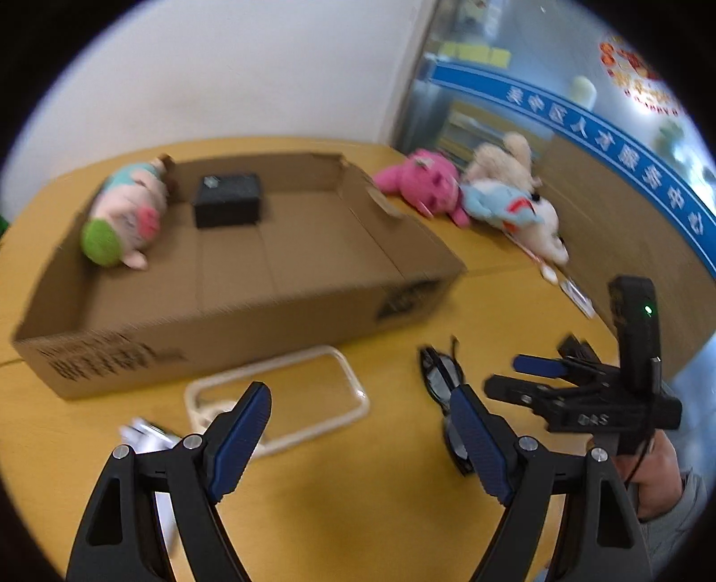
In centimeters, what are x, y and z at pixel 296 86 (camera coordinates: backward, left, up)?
(-69.3, 21.6, 76.3)

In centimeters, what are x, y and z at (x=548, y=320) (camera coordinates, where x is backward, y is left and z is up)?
(-41.9, -34.7, -2.0)

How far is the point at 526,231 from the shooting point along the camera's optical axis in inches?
21.85

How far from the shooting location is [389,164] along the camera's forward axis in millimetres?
812

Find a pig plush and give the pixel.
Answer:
[122,215]

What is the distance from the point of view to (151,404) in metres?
0.182

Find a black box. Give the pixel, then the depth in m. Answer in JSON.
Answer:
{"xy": [228, 199], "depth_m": 0.335}

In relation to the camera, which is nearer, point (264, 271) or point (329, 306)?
point (329, 306)

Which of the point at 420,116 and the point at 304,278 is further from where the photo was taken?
the point at 420,116

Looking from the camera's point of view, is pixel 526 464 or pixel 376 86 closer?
pixel 526 464

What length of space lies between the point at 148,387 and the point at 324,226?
33.3 cm

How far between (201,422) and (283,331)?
0.341 feet

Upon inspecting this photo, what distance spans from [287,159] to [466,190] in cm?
41.0

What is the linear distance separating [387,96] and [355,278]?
960 millimetres

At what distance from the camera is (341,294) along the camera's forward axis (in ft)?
0.697

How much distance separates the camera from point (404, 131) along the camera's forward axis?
0.973 metres

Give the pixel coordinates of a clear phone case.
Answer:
[278, 398]

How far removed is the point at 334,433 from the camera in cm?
21.6

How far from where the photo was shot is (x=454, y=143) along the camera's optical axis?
83.6 centimetres

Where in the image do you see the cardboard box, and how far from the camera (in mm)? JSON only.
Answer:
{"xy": [233, 313], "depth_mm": 176}

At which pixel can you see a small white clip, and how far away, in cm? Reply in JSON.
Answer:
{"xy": [146, 437], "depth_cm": 14.4}

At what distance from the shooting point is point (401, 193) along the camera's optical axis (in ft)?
1.881
